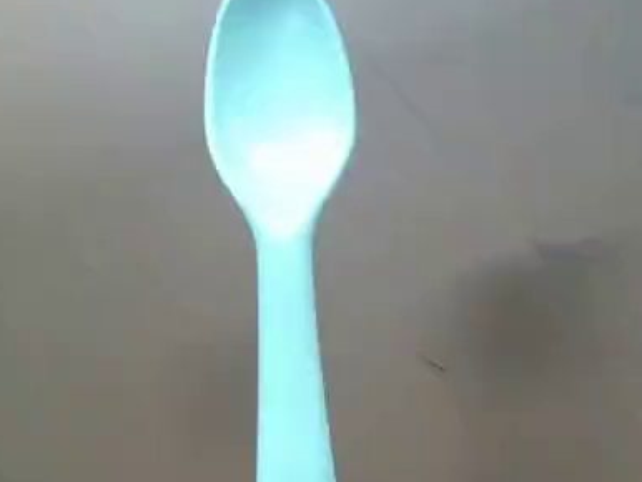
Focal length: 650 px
> From where this photo was taken, how far away is the point at (82, 469)? Use centimeters.
28.2 cm
> If I'm looking through this camera, how far away is the point at (541, 270)? Use centimeters.
20.9 cm
> Can you tell how far the point at (178, 211) is from the camera? Use centimeters.
26.1 cm
